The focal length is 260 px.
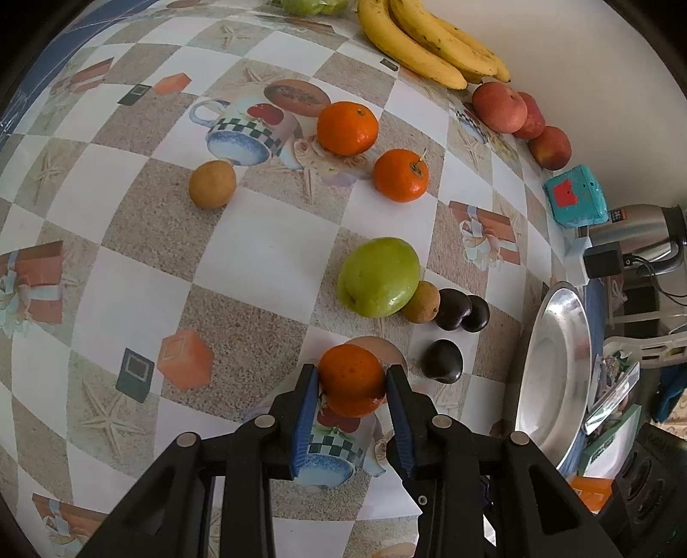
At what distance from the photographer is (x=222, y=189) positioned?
0.112 m

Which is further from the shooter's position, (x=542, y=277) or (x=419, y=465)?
(x=542, y=277)

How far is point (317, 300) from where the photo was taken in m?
0.145

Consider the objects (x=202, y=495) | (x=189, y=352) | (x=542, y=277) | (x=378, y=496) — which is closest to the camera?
(x=202, y=495)

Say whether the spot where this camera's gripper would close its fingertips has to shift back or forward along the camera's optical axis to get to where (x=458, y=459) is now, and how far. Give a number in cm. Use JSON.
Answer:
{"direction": "back", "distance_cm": 7.2}

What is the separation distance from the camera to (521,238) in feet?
0.766

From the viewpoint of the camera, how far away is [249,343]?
0.128 meters

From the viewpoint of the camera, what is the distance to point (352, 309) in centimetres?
13.3

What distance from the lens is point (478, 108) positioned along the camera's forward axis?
0.231 metres

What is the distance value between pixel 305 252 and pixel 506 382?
20.7 cm

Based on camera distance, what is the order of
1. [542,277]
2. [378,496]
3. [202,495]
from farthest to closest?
[542,277] → [378,496] → [202,495]

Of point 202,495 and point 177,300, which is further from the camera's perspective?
point 177,300

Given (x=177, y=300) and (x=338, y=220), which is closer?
(x=177, y=300)

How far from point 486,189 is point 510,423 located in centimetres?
21.7

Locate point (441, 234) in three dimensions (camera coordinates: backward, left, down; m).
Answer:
(-0.186, -0.071, -0.051)

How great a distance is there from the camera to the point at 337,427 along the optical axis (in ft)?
0.460

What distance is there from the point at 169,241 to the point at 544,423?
0.406 m

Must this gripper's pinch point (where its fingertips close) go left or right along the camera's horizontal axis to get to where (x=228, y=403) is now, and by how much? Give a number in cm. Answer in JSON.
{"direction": "left", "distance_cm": 6.1}

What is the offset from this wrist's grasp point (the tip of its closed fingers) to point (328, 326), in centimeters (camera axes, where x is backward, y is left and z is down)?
(-1.5, 1.1, -2.2)

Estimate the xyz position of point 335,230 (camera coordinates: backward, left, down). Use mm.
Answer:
(-153, 7, -43)

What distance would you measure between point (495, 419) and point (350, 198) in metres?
0.222

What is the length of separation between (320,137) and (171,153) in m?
0.096

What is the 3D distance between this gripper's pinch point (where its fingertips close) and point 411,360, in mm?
54

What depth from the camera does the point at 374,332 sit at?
156 millimetres

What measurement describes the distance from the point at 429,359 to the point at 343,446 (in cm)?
7.5

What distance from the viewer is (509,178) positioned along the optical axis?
0.241 metres

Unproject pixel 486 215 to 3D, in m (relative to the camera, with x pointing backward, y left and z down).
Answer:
(-0.212, -0.129, -0.081)
